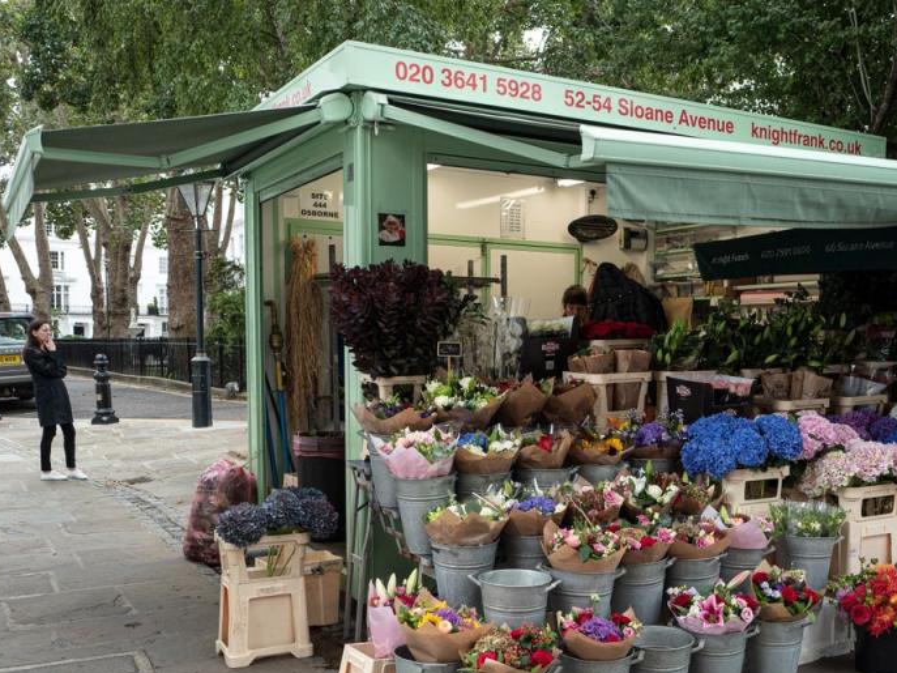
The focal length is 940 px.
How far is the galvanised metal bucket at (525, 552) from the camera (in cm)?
443.0
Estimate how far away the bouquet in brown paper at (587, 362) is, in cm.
597.3
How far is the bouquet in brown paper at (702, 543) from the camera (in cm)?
456.2
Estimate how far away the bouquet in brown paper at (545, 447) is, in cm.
482.0
